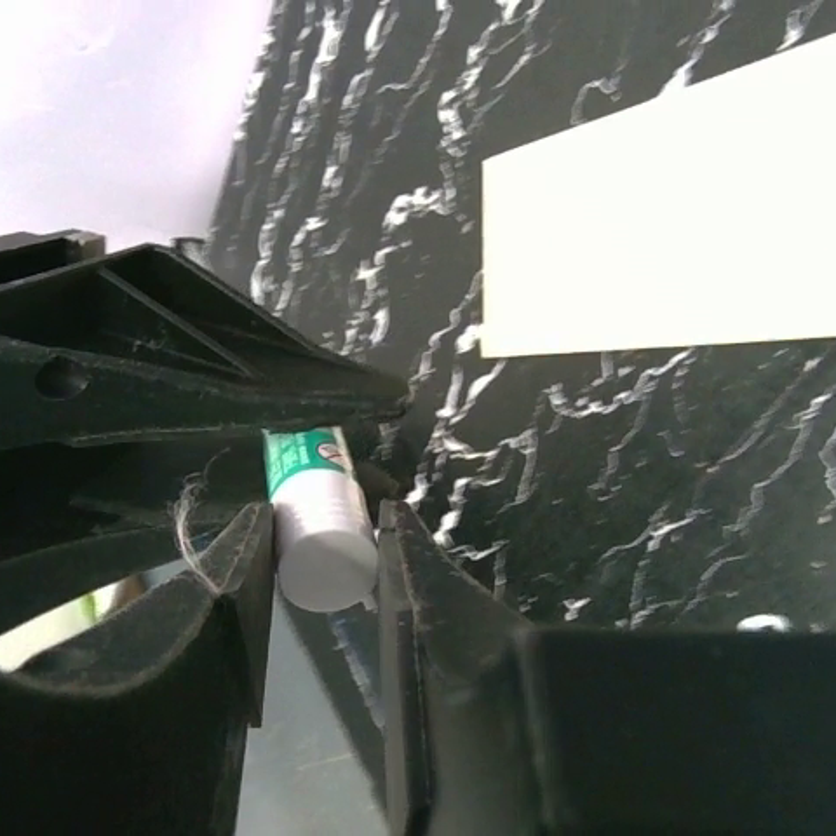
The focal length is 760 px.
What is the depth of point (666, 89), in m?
0.33
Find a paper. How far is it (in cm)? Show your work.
Location: (741, 213)
Opposite edges: (717, 77), (733, 342)
Size in the image = sqrt((733 - 717)^2 + (342 - 77)^2) = 265 px
True size: about 10.9 cm
Depth = focal length * true size / size in the image = 760 * 10.9 / 265 = 31.3 cm
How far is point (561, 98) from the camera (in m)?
0.38
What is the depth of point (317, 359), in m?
0.18
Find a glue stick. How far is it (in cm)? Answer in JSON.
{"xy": [324, 530], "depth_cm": 14.1}
